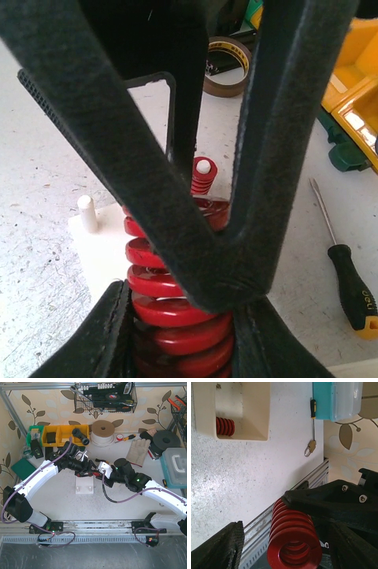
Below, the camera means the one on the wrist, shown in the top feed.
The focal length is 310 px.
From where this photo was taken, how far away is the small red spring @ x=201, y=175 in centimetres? 30.9 cm.
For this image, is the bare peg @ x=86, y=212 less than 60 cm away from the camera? Yes.
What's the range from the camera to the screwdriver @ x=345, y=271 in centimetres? 33.5 cm.
